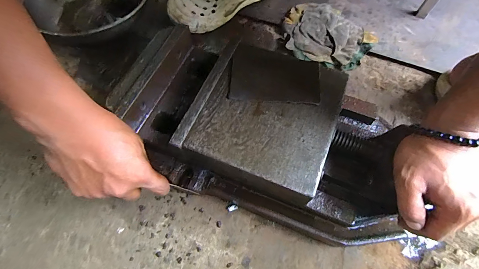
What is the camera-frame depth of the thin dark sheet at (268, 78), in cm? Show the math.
Edges: (230, 73), (320, 84)
Physical size across the view: about 12.1 cm
Apparent size = sqrt((320 - 230)^2 + (84 - 73)^2) = 91 px
Focal length: about 250 px
Distance = focal length * physical size / apparent size = 250 * 12.1 / 91 = 33.2 cm
